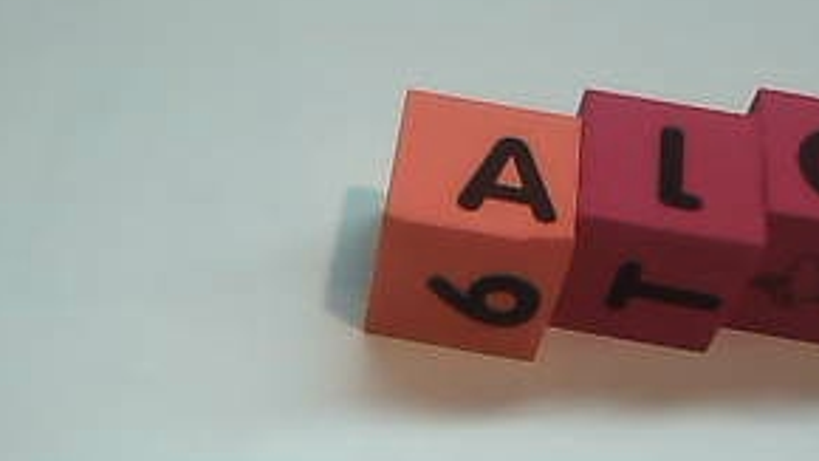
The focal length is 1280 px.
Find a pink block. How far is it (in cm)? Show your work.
Location: (670, 171)
Edge pixels: (651, 341), (680, 105)
Apparent size = sqrt((680 - 651)**2 + (341 - 105)**2) = 238 px
Actual size ~ 6.8 cm
Depth = focal length * actual size / apparent size = 1280 * 6.8 / 238 = 36.6 cm
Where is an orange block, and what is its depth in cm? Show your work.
Location: (475, 253)
Edge pixels: (458, 345), (500, 105)
Apparent size = sqrt((500 - 458)**2 + (345 - 105)**2) = 244 px
Actual size ~ 6.9 cm
Depth = focal length * actual size / apparent size = 1280 * 6.9 / 244 = 36.2 cm
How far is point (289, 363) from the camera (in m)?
0.365
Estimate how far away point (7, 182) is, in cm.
39.8
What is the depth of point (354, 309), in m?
0.379
